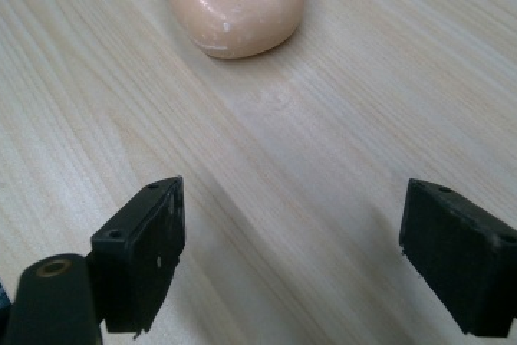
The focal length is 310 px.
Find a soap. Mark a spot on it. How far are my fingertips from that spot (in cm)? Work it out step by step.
Where the fingertips would meet: pixel (287, 190), depth ≈ 11.2 cm
Soap: pixel (237, 23), depth ≈ 12.1 cm
Forward = object depth − fingertip depth = 12.1 − 11.2 = 0.9 cm
Right of the fingertips ≈ -1.8 cm
Down from the fingertips ≈ -6.4 cm
Distance = √(forward² + right² + down²) = √(0.9² + (-1.8)² + (-6.4)²) = 6.7 cm
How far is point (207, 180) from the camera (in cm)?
12.4
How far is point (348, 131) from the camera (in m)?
0.13
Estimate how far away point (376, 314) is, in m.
0.11
